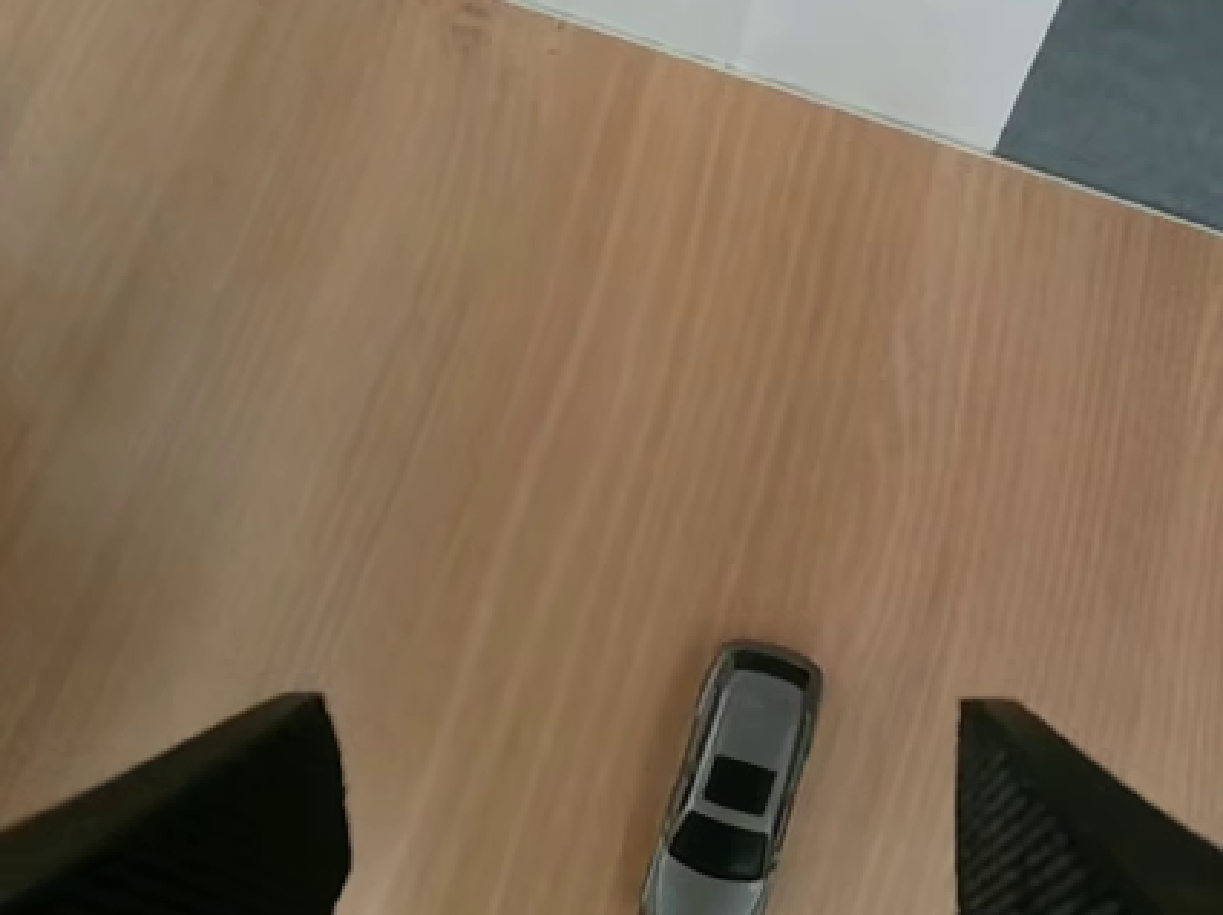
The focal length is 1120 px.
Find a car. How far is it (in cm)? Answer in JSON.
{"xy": [758, 700], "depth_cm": 24.2}
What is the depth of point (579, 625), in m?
0.261
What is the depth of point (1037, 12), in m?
0.282
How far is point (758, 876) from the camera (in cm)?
23.5
